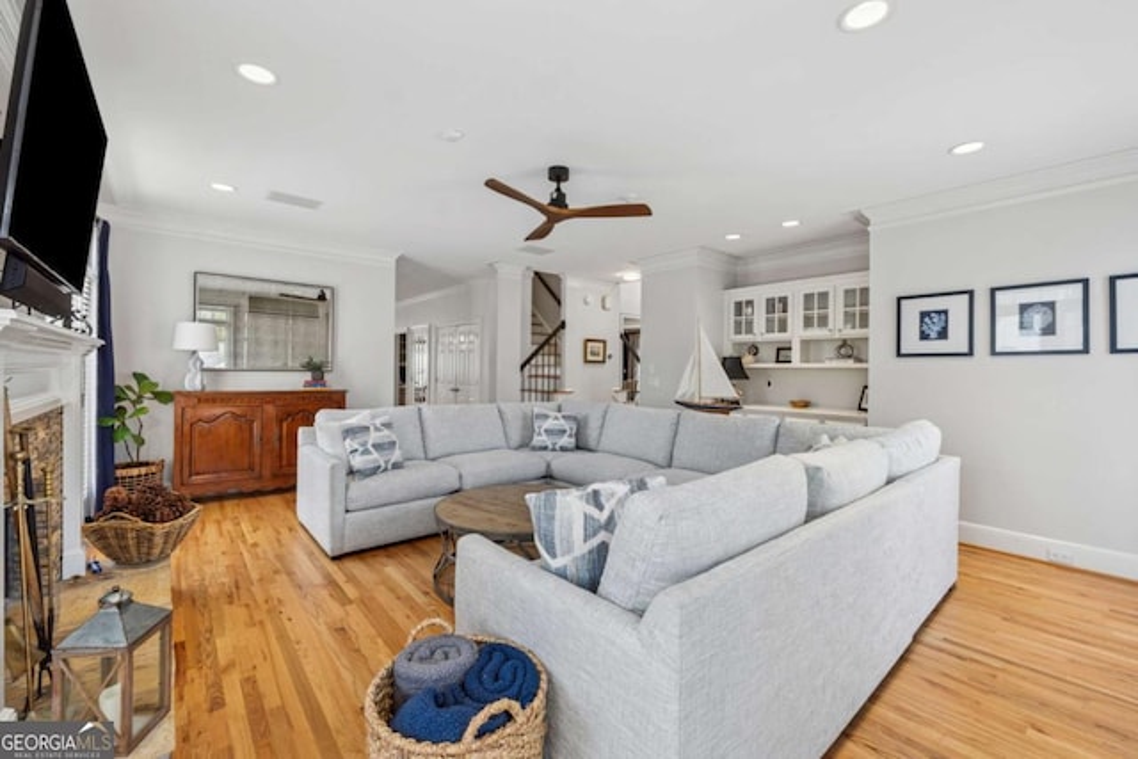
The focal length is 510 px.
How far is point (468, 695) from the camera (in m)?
1.150
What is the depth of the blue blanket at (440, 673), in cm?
120.3
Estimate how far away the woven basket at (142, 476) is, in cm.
381.1
